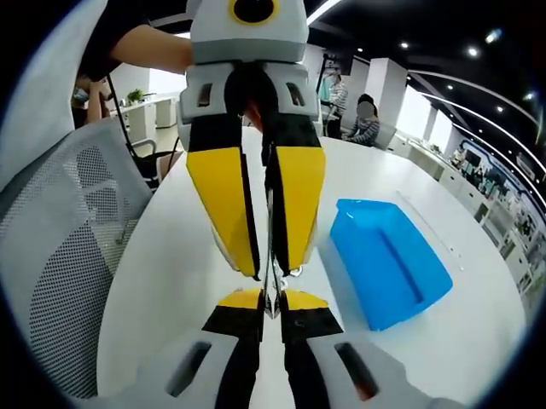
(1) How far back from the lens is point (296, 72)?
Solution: Roughly 0.1 meters from the viewpoint.
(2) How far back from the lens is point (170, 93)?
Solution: Roughly 3.3 meters from the viewpoint.
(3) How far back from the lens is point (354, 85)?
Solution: Roughly 3.5 meters from the viewpoint.
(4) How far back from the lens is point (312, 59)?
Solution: Roughly 3.2 meters from the viewpoint.
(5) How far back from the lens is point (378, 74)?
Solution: Roughly 2.8 meters from the viewpoint.
